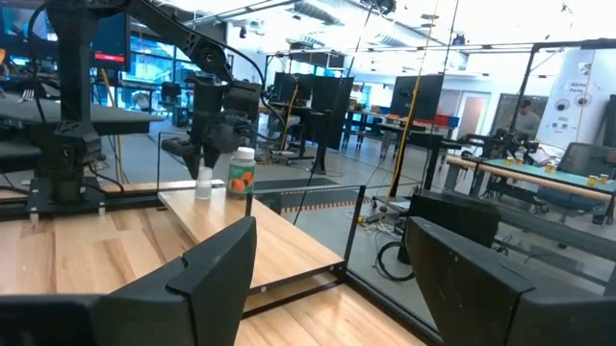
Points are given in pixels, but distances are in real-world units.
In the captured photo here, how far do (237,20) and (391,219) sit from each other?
389.0 centimetres

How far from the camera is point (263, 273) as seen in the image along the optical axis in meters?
0.449

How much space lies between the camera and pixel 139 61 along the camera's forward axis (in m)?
4.102

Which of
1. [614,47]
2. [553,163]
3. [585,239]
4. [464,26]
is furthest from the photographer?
[464,26]

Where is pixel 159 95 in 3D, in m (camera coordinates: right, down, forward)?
(-1.945, -1.058, 4.133)

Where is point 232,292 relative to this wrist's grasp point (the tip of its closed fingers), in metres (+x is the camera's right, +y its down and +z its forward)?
(-0.030, 0.012, -0.028)

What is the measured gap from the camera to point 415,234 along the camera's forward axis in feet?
0.328

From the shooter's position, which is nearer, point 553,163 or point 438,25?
point 553,163

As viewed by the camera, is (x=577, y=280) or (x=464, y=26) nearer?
(x=577, y=280)

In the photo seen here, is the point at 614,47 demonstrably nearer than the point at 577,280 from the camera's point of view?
No

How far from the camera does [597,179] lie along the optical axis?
226.4 centimetres

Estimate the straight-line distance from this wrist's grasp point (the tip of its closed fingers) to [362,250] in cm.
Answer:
243.5

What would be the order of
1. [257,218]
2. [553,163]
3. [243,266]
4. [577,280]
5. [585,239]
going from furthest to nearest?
[553,163] > [577,280] > [585,239] > [257,218] > [243,266]

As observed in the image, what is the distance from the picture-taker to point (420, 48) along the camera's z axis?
432.0 centimetres

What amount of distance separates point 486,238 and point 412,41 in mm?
3368

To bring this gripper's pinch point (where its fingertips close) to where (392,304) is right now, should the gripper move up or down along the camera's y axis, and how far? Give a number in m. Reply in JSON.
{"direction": "down", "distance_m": 0.181}

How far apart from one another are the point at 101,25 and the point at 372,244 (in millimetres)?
2231

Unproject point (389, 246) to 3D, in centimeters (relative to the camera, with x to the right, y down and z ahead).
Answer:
(61.1, 52.3, 227.7)

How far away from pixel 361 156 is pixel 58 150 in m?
4.311

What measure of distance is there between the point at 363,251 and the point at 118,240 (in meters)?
2.074

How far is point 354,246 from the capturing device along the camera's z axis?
2.478m

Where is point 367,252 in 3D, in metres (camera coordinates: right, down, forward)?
(0.475, 0.597, 2.407)

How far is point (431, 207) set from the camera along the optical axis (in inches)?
86.14

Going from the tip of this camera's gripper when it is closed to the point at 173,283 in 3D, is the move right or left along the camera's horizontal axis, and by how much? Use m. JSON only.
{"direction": "left", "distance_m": 0.037}

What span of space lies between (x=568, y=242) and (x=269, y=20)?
180.24 inches

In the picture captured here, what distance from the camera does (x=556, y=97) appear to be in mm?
3433

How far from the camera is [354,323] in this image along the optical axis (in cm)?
44.2
